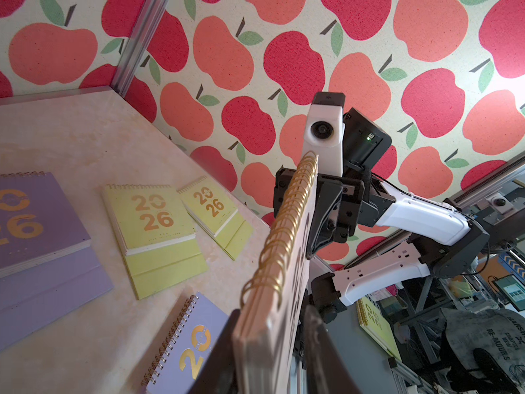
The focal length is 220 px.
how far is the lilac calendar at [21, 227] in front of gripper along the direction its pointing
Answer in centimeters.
About 18.5 cm along the axis.
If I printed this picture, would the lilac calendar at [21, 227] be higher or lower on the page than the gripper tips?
The lilac calendar at [21, 227] is higher in the picture.
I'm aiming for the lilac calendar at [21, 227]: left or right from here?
Should be left.
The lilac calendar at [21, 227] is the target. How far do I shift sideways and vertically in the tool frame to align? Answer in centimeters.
It's 33.9 cm to the left and 8.7 cm down in the gripper's frame.
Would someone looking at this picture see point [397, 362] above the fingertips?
No.
